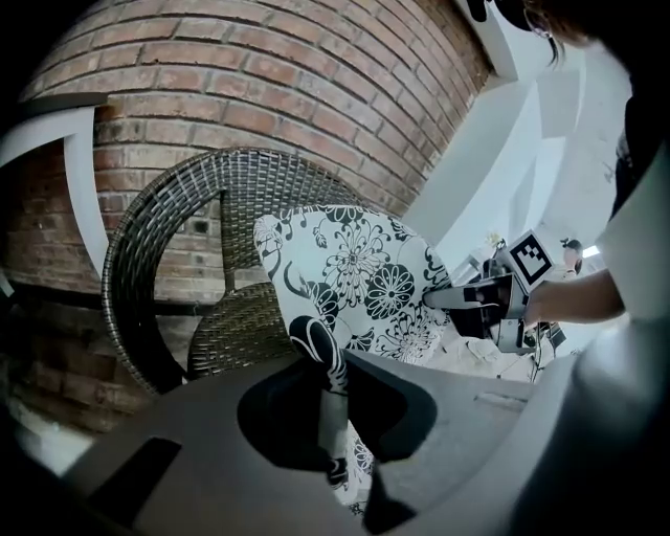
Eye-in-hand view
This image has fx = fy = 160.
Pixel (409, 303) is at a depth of 8 inches.
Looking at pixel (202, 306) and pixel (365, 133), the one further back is pixel (202, 306).
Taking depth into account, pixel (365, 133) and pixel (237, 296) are 21 inches apart.
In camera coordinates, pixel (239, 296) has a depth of 14 inches.
